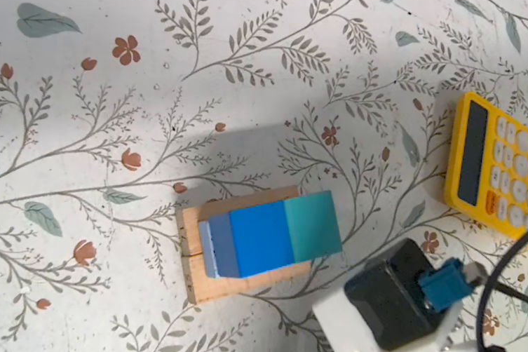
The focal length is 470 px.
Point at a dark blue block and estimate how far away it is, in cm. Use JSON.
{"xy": [263, 240], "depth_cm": 22.6}
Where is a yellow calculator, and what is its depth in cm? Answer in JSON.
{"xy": [510, 176], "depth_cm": 36.4}
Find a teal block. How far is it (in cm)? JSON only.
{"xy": [314, 231], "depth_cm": 23.6}
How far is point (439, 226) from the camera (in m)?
0.348
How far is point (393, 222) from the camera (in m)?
0.332
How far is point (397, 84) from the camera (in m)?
0.352
